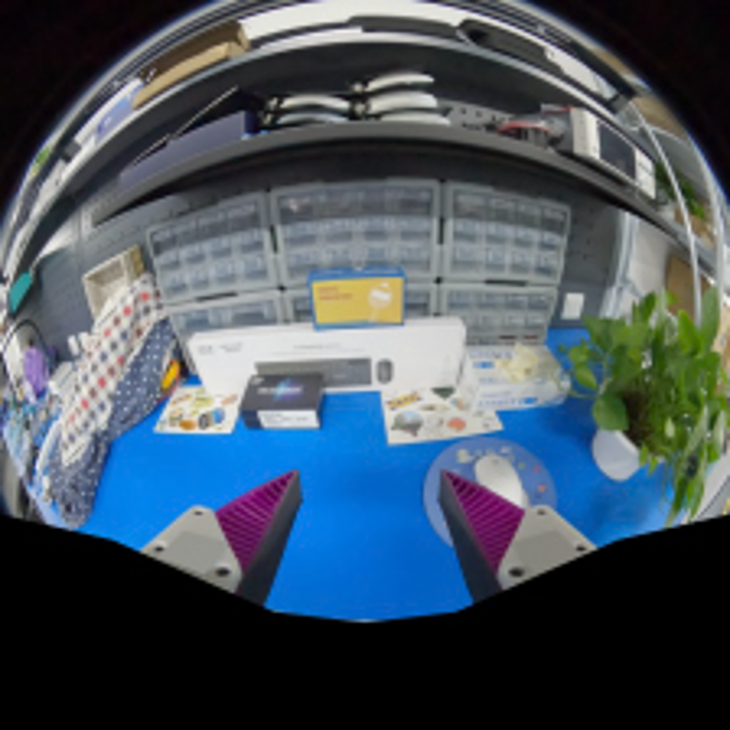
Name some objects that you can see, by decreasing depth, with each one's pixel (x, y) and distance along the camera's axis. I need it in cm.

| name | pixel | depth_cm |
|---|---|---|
| clear plastic drawer cabinet | [493, 314] | 53.4 |
| sticker sheet | [190, 408] | 52.5 |
| white electronic device | [418, 353] | 50.5 |
| sticker sheet | [422, 415] | 49.6 |
| small black box | [268, 402] | 46.8 |
| cardboard box | [490, 389] | 45.8 |
| clear plastic drawer cabinet | [219, 249] | 44.5 |
| yellow and blue box | [356, 298] | 44.2 |
| clear plastic drawer cabinet | [487, 233] | 43.4 |
| clear plastic drawer cabinet | [389, 219] | 42.7 |
| white computer mouse | [493, 470] | 37.8 |
| round mouse pad | [536, 480] | 35.8 |

